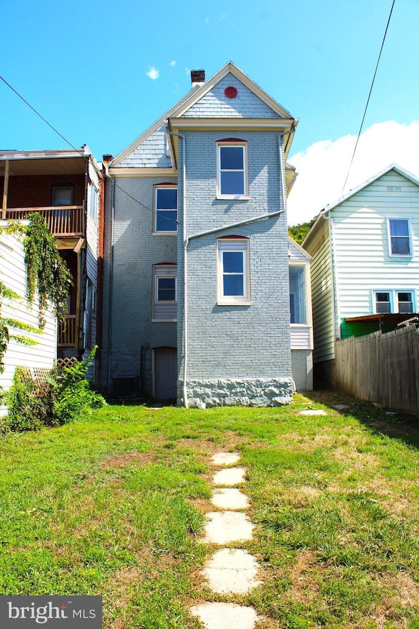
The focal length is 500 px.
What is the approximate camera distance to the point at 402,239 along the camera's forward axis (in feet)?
55.9

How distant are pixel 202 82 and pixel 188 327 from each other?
37.4 feet

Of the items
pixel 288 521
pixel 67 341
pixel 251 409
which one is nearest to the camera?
pixel 288 521

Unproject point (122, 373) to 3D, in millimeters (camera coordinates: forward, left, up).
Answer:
(17016, 2970, -2013)

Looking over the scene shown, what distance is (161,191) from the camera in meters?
18.4

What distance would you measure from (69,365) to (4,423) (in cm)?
513

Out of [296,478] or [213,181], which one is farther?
[213,181]

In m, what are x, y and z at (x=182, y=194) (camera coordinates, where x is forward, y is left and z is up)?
(13.99, 0.76, 3.36)

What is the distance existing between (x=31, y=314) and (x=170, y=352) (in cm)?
664

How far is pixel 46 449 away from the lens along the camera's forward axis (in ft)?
25.3

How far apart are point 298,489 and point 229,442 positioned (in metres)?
3.07

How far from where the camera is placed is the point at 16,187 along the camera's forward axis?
17.5 metres

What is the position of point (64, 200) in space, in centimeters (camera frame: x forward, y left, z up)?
(1758, 509, 399)

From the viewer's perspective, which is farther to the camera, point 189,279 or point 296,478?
point 189,279

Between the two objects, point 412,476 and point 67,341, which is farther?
point 67,341

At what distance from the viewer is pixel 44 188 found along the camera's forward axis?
17.5m

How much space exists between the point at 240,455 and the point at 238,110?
34.6ft

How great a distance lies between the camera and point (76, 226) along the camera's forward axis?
15.8m

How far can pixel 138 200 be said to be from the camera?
18.2m

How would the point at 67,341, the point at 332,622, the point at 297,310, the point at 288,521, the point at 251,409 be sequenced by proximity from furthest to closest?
the point at 297,310 → the point at 67,341 → the point at 251,409 → the point at 288,521 → the point at 332,622

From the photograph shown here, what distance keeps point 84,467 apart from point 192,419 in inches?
165

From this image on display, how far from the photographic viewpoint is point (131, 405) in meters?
13.1

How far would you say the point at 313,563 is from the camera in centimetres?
371
